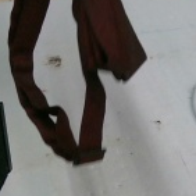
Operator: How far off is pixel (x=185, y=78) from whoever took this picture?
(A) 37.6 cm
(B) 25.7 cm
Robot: A
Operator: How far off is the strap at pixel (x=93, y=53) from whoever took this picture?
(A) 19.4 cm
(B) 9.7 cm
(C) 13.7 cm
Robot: C
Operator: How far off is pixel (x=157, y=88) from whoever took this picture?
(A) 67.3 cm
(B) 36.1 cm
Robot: B
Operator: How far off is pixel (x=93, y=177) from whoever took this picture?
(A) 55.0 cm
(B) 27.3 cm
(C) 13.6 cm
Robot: B
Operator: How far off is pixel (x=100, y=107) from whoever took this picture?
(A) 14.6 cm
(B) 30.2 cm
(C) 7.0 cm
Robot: A
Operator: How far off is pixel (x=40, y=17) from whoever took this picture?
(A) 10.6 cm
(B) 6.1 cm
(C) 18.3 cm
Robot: C
